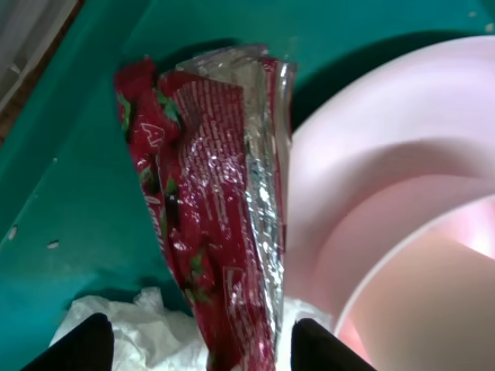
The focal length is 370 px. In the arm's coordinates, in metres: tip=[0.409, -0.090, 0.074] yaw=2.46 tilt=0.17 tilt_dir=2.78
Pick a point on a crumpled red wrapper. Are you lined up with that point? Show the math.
Crumpled red wrapper: pixel (214, 214)
Where the gripper would land: (187, 269)
Error right in the picture: about 0.009 m
Error up in the picture: about 0.019 m
Picture right, in the arm's axes = (cos(yaw), sin(yaw)) = (cos(2.46), sin(2.46)) = (-0.777, 0.630)
Picture up, in the arm's axes = (-sin(yaw), cos(yaw)) = (-0.630, -0.777)
Move = error right * picture right + error up * picture up = 0.009 * (-0.777, 0.630) + 0.019 * (-0.630, -0.777) = (-0.019, -0.009) m
Goal = tip + move = (0.409, -0.090) + (-0.019, -0.009) = (0.390, -0.099) m
Distance to move = sqrt((-0.019)^2 + (-0.009)^2) = 0.021 m
Lined up (within 0.02 m)? 0.021 >= 0.02, so no
